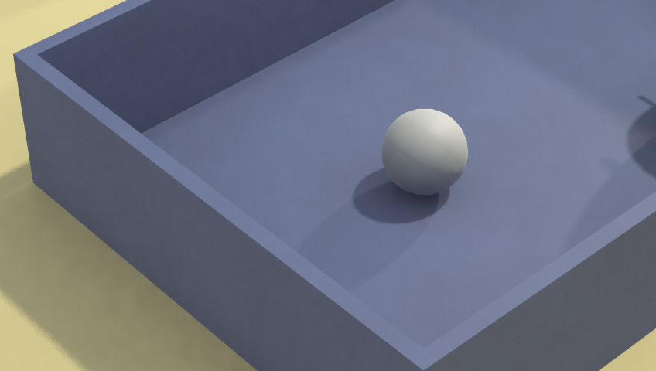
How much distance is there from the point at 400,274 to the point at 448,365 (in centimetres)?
13.5

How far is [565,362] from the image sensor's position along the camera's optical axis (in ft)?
2.216

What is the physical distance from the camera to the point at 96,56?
0.773 meters

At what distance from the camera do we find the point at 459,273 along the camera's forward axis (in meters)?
0.743

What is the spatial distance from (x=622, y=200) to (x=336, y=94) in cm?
15.5

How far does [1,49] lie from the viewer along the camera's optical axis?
87.8cm

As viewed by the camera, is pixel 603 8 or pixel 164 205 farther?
pixel 603 8

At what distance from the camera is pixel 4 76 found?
2.823 feet

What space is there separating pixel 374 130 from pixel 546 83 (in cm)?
9.5

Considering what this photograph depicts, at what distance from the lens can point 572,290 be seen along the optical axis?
64.9 centimetres

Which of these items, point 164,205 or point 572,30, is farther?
point 572,30

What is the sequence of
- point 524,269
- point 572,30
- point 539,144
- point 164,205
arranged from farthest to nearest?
point 572,30 > point 539,144 > point 524,269 > point 164,205

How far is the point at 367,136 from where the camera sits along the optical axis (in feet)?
2.679

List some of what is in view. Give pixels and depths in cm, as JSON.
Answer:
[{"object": "ball", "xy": [424, 151], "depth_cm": 75.6}]

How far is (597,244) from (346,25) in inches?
10.93

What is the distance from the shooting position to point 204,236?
68.4cm

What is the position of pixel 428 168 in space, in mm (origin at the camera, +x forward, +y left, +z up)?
(758, -45, 7)

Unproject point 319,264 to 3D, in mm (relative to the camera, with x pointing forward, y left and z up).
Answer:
(747, 4, -35)
